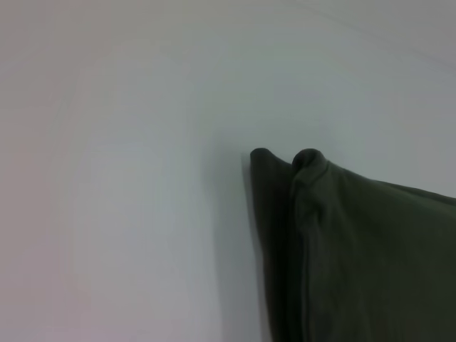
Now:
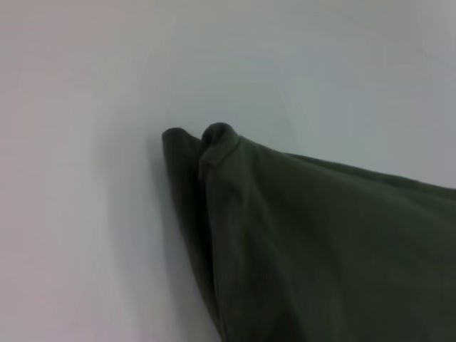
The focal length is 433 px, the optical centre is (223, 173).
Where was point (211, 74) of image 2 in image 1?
[292, 106]
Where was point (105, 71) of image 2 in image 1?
[204, 106]
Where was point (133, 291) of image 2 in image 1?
[239, 295]
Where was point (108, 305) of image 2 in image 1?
[220, 306]
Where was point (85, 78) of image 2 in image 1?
[190, 112]
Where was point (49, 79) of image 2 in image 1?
[162, 114]
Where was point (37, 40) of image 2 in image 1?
[151, 83]
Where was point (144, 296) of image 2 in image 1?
[249, 300]
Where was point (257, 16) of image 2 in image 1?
[329, 52]
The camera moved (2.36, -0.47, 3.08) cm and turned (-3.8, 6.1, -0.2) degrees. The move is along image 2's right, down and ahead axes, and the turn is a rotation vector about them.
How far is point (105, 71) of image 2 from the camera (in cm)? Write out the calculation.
Same point in image 1: (204, 106)
Lens distortion: small
Without the rotation = (204, 106) rotated by (3.8, -6.1, 0.2) degrees = (157, 75)
Disparity in x = 157 - 105 = 52 px
Pixels from centre = 157 - 223 = -66 px
Depth = (focal length * move right - pixels from centre * move ahead) / disparity = (433 * 2.36 - (-66) * 3.08) / 52 = (1021.88 - (-203.28)) / 52 = 1225.16 / 52 = 23.6 cm
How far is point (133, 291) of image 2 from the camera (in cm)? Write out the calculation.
Same point in image 1: (239, 295)
Lens distortion: small
Without the rotation = (239, 295) rotated by (3.8, -6.1, 0.2) degrees = (193, 265)
Disparity in x = 193 - 133 = 60 px
Pixels from centre = 193 - 223 = -30 px
Depth = (focal length * move right - pixels from centre * move ahead) / disparity = (433 * 2.36 - (-30) * 3.08) / 60 = (1021.88 - (-92.4)) / 60 = 1114.28 / 60 = 18.6 cm
